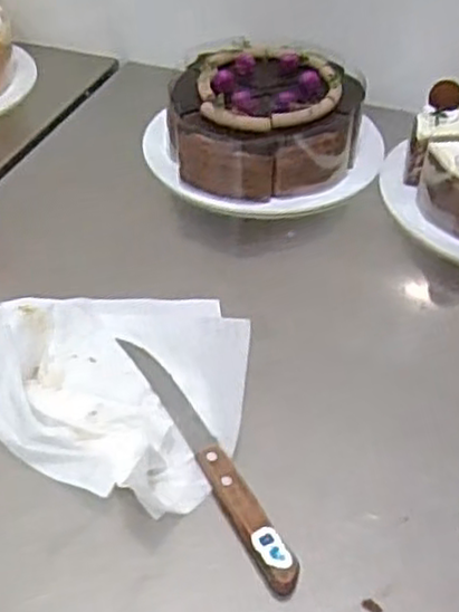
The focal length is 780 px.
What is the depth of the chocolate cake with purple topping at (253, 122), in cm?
66.5
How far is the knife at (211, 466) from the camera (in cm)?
45.4
